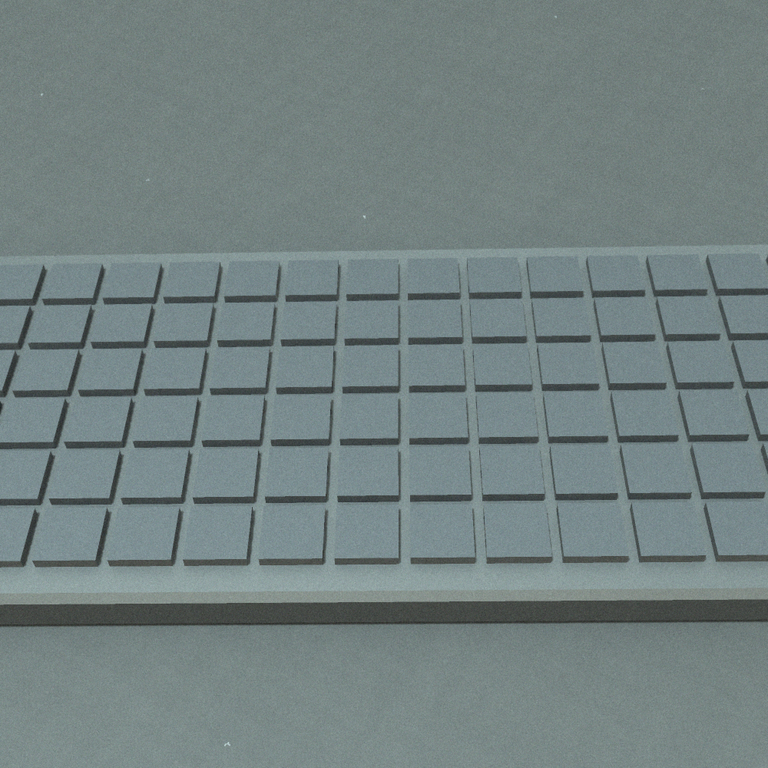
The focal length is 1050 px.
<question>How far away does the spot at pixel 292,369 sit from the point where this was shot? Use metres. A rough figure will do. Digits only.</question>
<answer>0.30</answer>
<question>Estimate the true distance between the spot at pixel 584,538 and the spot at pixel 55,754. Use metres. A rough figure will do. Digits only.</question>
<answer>0.14</answer>
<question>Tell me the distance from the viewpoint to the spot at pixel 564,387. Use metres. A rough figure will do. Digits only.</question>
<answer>0.30</answer>
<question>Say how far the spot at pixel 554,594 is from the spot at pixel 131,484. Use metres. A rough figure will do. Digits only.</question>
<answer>0.11</answer>
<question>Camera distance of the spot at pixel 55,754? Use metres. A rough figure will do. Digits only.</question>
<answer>0.25</answer>
